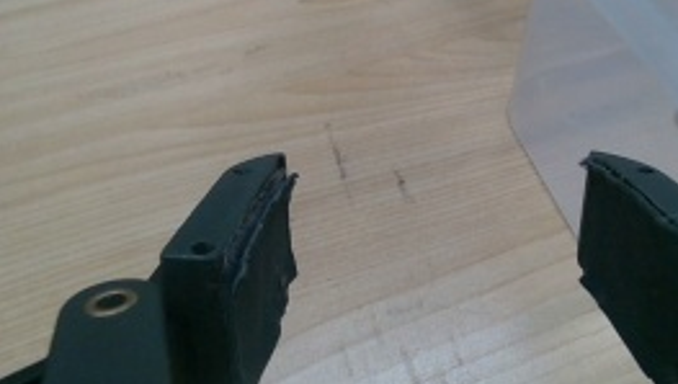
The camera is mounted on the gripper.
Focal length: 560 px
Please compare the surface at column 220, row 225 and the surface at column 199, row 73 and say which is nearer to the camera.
the surface at column 220, row 225

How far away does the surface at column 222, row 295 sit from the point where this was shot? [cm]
7.3 cm

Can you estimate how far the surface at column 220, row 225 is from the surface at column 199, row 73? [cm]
19.6 cm

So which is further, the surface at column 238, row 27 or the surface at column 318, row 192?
the surface at column 238, row 27

